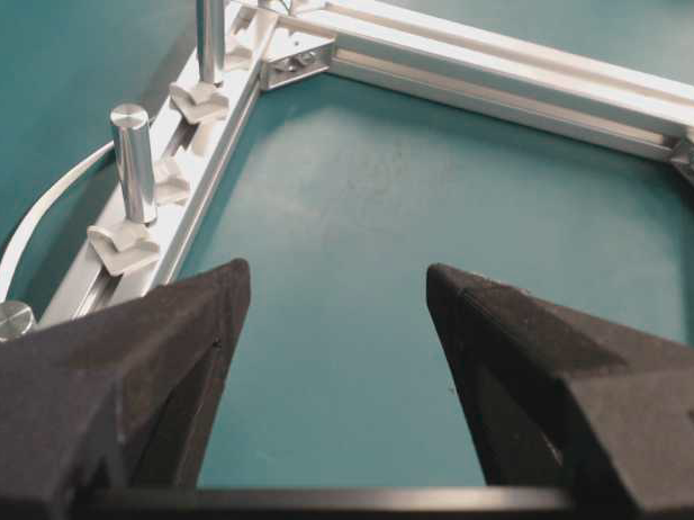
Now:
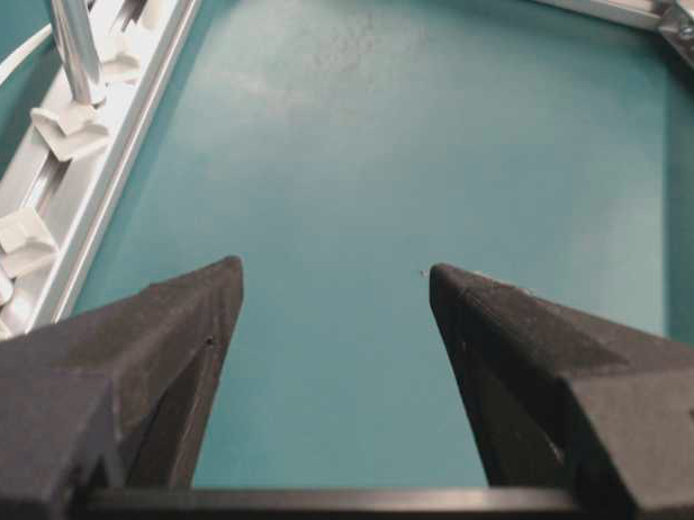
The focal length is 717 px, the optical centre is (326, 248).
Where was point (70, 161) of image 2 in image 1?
[121, 276]
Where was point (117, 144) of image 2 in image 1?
[165, 261]
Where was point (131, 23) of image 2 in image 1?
[180, 149]
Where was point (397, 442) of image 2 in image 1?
out of view
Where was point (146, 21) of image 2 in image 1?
[196, 148]
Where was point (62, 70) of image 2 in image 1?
[118, 192]
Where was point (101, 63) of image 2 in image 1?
[156, 185]
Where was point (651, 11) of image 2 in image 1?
[663, 144]
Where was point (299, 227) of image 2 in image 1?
[333, 343]
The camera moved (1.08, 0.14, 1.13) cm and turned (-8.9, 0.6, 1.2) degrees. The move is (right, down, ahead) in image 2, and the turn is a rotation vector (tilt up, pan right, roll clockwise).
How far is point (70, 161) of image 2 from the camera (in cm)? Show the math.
Same point in image 1: (121, 276)
Lens distortion: small
Corrected for the turn = (121, 276) rotated by (8.9, -0.6, -1.2) degrees = (111, 169)
Shift in x = 111 − 70 = 41 px
Pixels from centre = 111 − 326 = -215 px
Depth = (focal length × move right − pixels from centre × move ahead) ÷ shift = (717 × 1.08 − (-215) × 1.13) ÷ 41 = (774.36 − (-242.95)) ÷ 41 = 1017.31 ÷ 41 = 24.8 cm
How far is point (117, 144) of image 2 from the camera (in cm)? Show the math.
Same point in image 1: (165, 261)
Lens distortion: small
Corrected for the turn = (165, 261) rotated by (8.9, -0.6, -1.2) degrees = (155, 152)
Shift in x = 155 − 117 = 38 px
Pixels from centre = 155 − 326 = -171 px
Depth = (focal length × move right − pixels from centre × move ahead) ÷ shift = (717 × 1.08 − (-171) × 1.13) ÷ 38 = (774.36 − (-193.23)) ÷ 38 = 967.59 ÷ 38 = 25.5 cm
